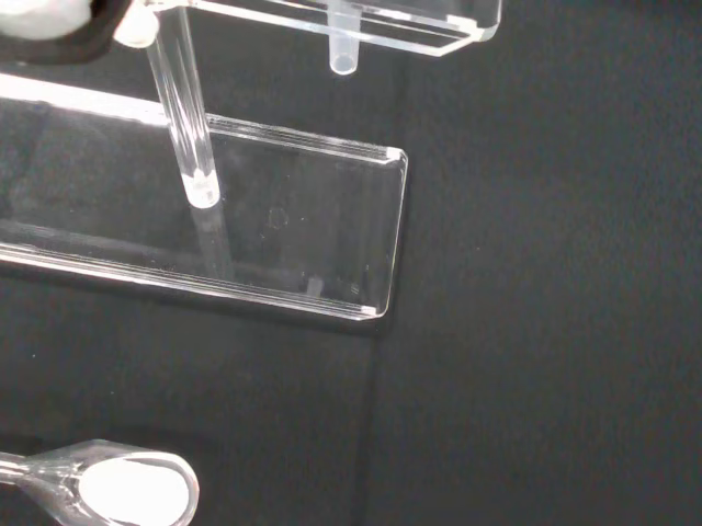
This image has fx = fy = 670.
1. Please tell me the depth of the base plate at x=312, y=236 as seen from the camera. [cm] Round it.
33cm
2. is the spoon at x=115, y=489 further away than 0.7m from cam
nope
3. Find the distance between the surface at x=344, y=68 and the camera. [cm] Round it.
23cm
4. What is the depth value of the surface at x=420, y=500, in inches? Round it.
12in
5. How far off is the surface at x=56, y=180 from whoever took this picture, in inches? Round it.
13in
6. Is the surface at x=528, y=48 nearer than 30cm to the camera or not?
nope
